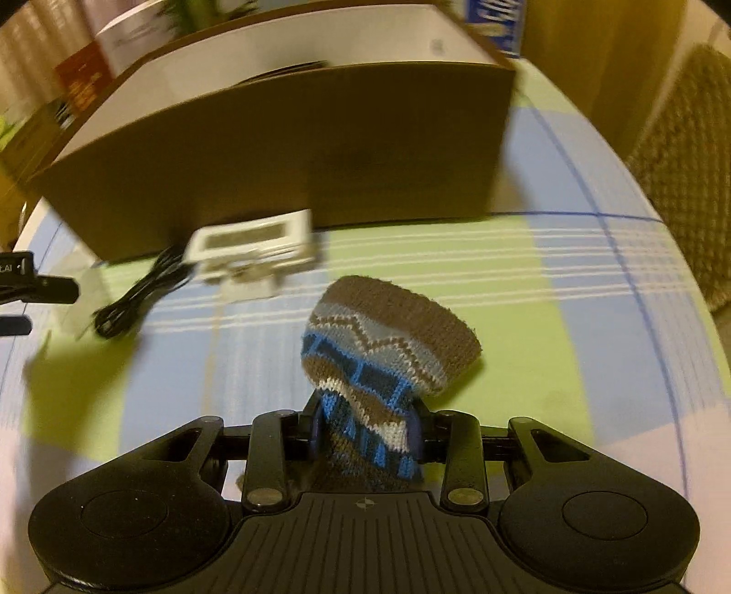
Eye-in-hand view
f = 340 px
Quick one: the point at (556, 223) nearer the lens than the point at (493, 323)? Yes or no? No
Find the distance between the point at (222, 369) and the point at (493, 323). Around 168 millimetres
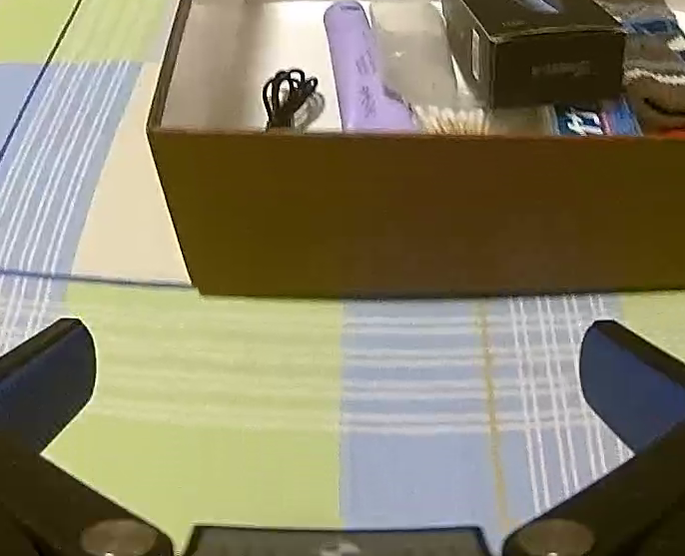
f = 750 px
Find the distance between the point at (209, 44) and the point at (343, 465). Around 233 millimetres
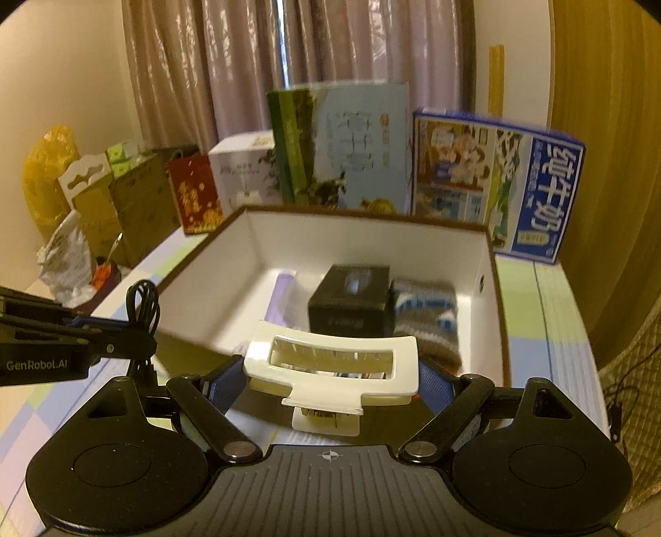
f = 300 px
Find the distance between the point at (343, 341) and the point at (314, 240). Around 308 millimetres
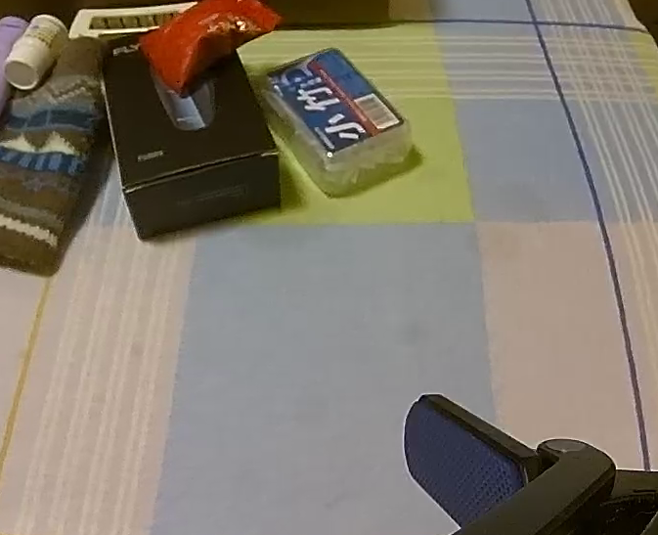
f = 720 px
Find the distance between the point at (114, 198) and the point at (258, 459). Around 173 millimetres
